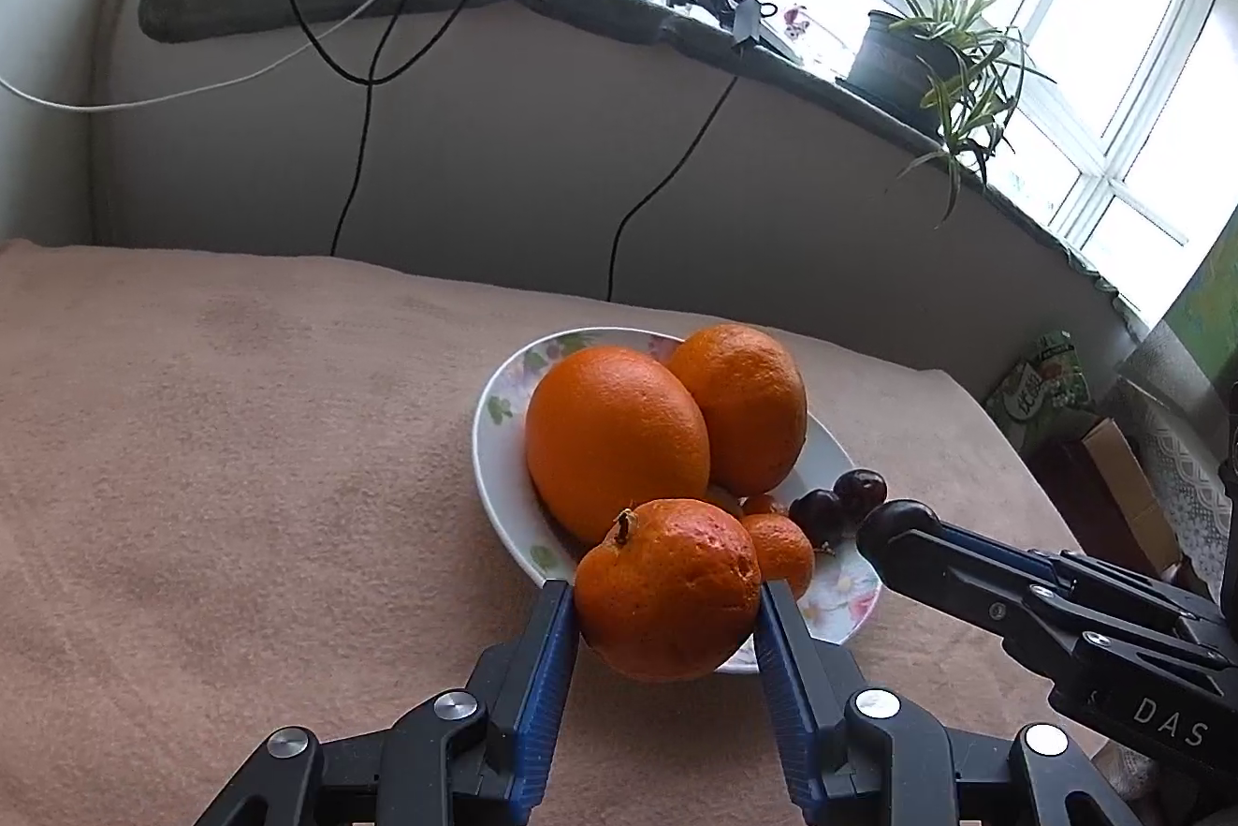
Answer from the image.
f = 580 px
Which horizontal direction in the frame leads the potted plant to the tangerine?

left

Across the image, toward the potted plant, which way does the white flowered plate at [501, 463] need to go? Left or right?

right

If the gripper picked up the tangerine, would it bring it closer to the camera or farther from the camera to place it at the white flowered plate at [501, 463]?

farther

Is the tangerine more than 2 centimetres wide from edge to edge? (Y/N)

Y

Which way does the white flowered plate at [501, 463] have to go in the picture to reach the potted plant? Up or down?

up

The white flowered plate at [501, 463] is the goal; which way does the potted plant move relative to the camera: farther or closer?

closer

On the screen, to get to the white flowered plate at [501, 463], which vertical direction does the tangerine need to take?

up

